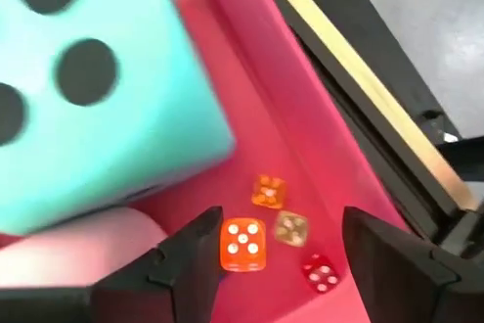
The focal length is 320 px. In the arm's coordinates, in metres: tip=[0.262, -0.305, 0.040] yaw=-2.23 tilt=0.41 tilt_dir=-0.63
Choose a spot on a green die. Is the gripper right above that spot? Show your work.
Green die: at (62, 100)
Where the gripper would land: (279, 209)
Error right in the picture ≈ -0.059 m
Error up in the picture ≈ 0.034 m
Picture right, in the arm's axes = (cos(yaw), sin(yaw)) = (cos(-2.23), sin(-2.23)) = (-0.612, -0.790)
Picture up, in the arm's axes = (-sin(yaw), cos(yaw)) = (0.790, -0.612)
Move = error right · picture right + error up · picture up = -0.059 · (-0.612, -0.790) + 0.034 · (0.790, -0.612) = (0.063, 0.026) m
New position = tip + move = (0.262, -0.305) + (0.063, 0.026) = (0.325, -0.279) m
Distance to move = √(0.063² + 0.026²) = 0.068 m
Lined up (within 0.02 m)? 0.068 ≥ 0.02, so no
